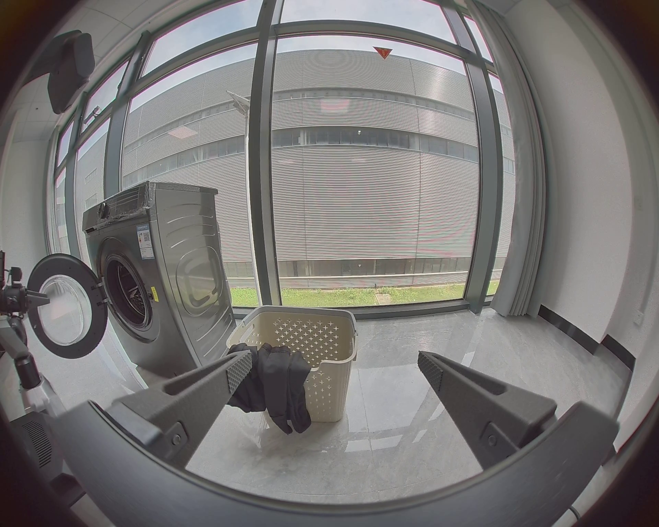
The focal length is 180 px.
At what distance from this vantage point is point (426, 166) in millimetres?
941

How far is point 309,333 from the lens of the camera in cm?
67.3

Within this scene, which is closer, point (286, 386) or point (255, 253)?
point (286, 386)

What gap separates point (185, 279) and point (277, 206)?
2.115 ft

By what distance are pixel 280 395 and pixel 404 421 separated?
1.577 feet

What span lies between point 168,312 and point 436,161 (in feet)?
5.04

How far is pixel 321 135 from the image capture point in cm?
87.5

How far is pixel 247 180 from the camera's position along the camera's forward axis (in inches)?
35.24

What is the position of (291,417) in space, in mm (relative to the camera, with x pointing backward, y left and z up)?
(-396, 106, -431)

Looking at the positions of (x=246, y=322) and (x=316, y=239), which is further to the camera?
(x=316, y=239)

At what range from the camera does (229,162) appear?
0.92 m

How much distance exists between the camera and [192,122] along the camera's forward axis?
2.689ft

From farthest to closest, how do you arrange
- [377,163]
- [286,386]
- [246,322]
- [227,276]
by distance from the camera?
[227,276]
[377,163]
[246,322]
[286,386]

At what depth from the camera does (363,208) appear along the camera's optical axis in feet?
3.33

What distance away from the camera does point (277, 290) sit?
1.14 m

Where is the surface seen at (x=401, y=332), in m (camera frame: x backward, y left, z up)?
(-1.009, -0.443, -0.420)

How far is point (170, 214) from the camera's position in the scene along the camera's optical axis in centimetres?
46.3

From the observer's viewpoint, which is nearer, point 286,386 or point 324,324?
point 286,386

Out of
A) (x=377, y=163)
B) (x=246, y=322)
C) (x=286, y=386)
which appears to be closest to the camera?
(x=286, y=386)

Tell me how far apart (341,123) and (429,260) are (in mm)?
1036

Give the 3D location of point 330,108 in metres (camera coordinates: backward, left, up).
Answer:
(-0.822, -0.007, 0.893)

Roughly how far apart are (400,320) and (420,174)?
3.136 ft

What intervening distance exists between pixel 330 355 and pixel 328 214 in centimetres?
74.9
